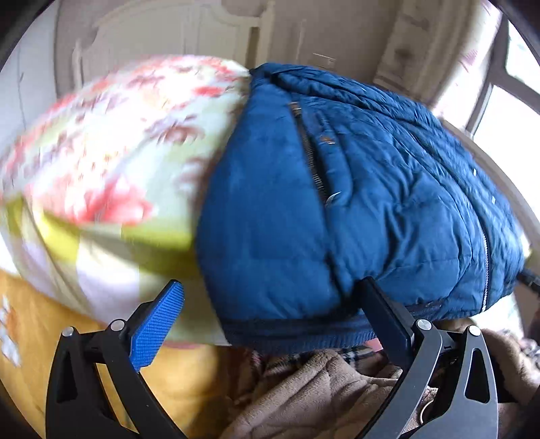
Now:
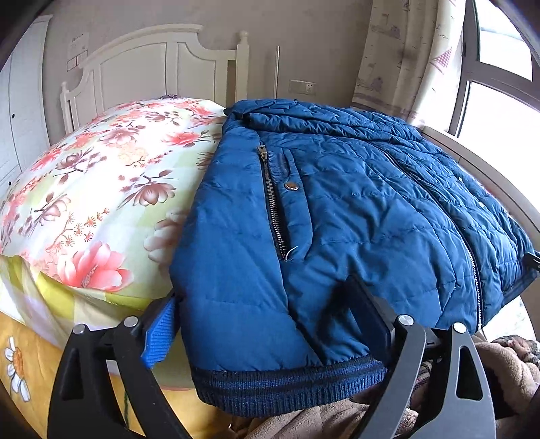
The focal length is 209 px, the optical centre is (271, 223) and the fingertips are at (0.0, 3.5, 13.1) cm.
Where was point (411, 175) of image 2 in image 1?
[432, 156]
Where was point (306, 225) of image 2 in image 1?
[346, 174]
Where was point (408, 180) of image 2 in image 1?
[431, 159]
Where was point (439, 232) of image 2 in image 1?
[460, 208]
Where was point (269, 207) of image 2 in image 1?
[306, 155]
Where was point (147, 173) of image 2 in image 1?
[172, 117]
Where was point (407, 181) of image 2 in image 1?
[430, 159]
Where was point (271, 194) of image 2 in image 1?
[307, 144]
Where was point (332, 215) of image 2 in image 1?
[369, 172]
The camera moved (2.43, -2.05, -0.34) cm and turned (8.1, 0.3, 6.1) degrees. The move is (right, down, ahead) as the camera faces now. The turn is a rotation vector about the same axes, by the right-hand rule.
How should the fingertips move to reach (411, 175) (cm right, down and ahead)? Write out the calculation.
In image 1: (432, 156)
Lens distortion: too large to triangulate
Depth ~ 23.6 cm
Right of the camera ~ 19.4 cm
Down from the camera ~ -6.7 cm
Offset = (right, down, depth) - fingertips = (19.4, -6.7, 23.6) - (0.0, 3.5, 13.1) = (19.4, -10.2, 10.5) cm
Is that point where the fingertips would close? no
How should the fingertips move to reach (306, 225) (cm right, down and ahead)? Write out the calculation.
In image 1: (346, 174)
Lens distortion: too large to triangulate
Depth ~ 14.6 cm
Right of the camera = (x - centre x) * depth / focal length = (306 - 271) * 14.6 / 209 = 2.4 cm
Down from the camera = (y - centre y) * depth / focal length = (225 - 223) * 14.6 / 209 = 0.1 cm
Offset = (right, down, depth) - fingertips = (2.4, 0.1, 14.6) - (0.0, 3.5, 13.1) = (2.4, -3.4, 1.5) cm
Is that point where the fingertips would close? no
